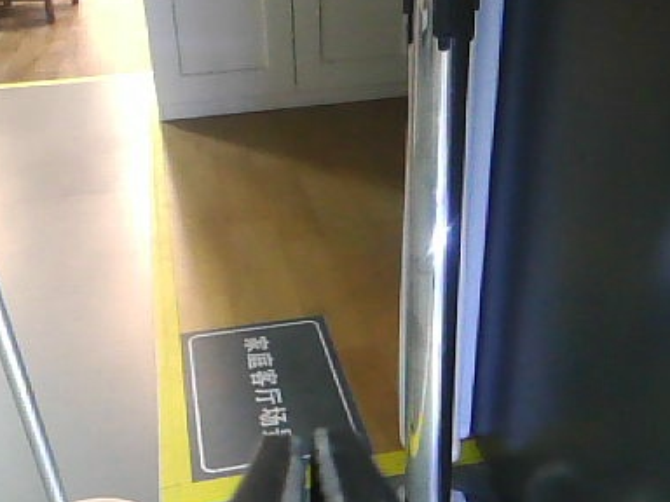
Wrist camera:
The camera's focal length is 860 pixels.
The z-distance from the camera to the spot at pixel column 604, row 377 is 0.95 metres.
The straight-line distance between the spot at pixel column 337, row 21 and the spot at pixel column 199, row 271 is 1.31 metres.
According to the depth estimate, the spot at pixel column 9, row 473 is 1.42 metres from the camera.
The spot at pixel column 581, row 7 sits 0.90 metres from the camera.
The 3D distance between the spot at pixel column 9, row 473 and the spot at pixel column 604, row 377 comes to 0.99 metres.
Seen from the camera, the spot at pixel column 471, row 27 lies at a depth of 0.86 metres.
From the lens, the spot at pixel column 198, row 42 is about 2.89 metres away.
